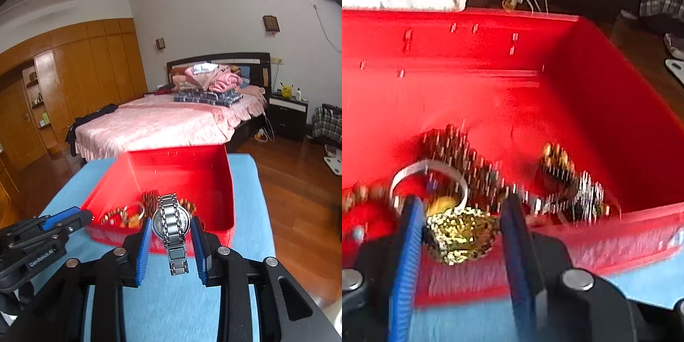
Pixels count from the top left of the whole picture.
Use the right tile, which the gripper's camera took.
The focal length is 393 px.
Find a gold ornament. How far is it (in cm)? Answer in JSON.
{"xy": [460, 238], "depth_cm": 12.1}
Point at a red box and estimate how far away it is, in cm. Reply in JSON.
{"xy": [523, 33], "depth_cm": 36.3}
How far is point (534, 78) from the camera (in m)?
0.391
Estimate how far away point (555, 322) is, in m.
0.070
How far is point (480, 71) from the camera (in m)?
0.379
